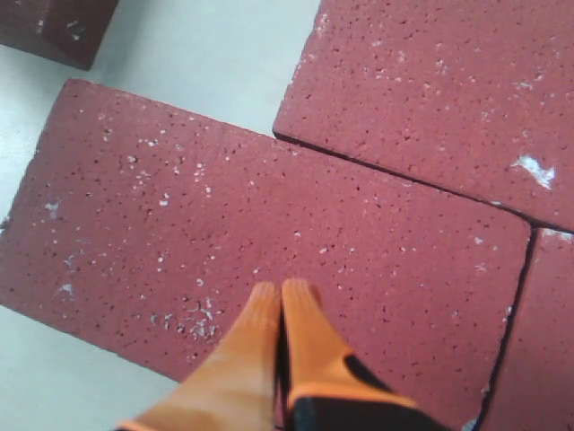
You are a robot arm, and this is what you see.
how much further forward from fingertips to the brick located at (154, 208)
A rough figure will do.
It's 10 cm.
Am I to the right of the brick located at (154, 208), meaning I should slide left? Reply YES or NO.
YES
